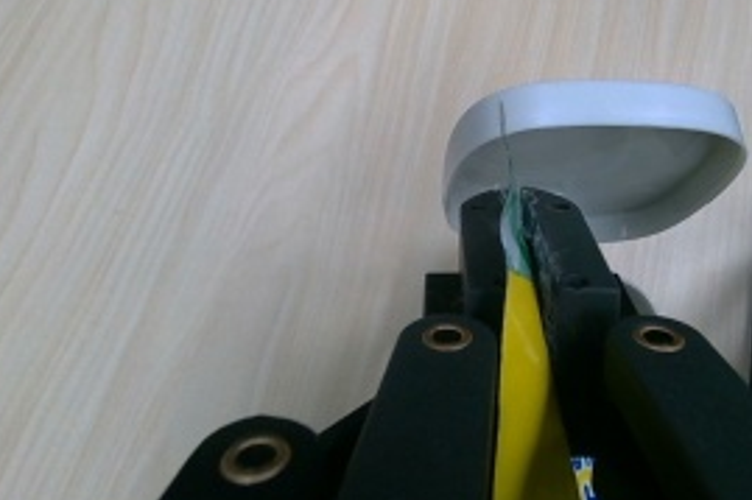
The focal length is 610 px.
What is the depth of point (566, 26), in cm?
35.7
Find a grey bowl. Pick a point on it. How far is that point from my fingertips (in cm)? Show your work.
Where the fingertips would meet: pixel (513, 241), depth: about 11.4 cm
Grey bowl: pixel (594, 152), depth: about 16.0 cm
Ahead = object depth - fingertip depth = 16.0 - 11.4 = 4.6 cm
Right of the fingertips: about 2.5 cm
Down from the fingertips: about -2.0 cm
Straight-line distance = sqrt(ahead^2 + right^2 + down^2) = sqrt(4.6^2 + 2.5^2 + (-2.0)^2) = 5.6 cm
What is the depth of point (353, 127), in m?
0.321
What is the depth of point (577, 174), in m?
0.172
